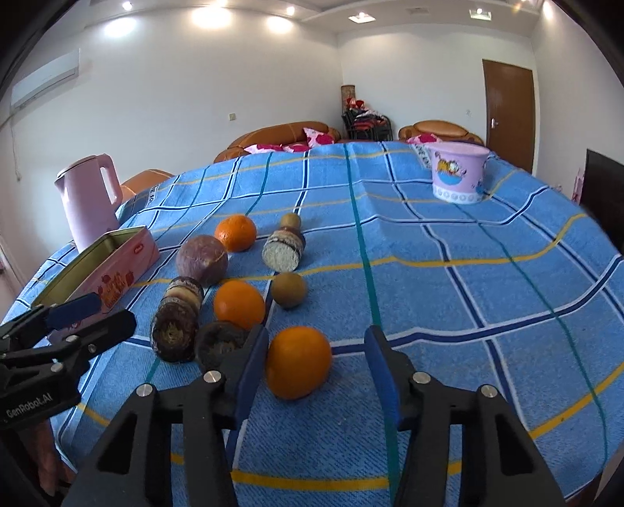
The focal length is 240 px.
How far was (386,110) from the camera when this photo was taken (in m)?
3.350

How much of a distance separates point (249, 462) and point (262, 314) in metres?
0.092

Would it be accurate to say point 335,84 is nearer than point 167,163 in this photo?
No

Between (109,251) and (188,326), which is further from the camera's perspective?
(109,251)

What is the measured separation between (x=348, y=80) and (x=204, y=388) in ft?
15.969

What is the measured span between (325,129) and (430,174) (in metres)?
3.344

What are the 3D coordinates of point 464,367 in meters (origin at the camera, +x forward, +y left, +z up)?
(0.109, -0.085, -0.056)

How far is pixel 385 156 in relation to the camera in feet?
1.307

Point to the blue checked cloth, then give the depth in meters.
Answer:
(449, 281), 0.171 meters

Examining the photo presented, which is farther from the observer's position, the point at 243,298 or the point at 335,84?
the point at 335,84

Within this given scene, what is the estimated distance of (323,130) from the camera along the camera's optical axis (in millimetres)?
3074

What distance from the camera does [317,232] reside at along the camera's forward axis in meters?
0.259

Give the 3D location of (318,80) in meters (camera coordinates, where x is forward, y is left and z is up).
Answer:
(3.035, -0.066, 3.096)

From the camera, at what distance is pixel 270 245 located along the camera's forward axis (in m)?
0.196

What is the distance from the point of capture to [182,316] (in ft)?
0.459

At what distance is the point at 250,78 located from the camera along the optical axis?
2.221m

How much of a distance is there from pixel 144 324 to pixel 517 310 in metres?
0.306

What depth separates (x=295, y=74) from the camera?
8.754 feet
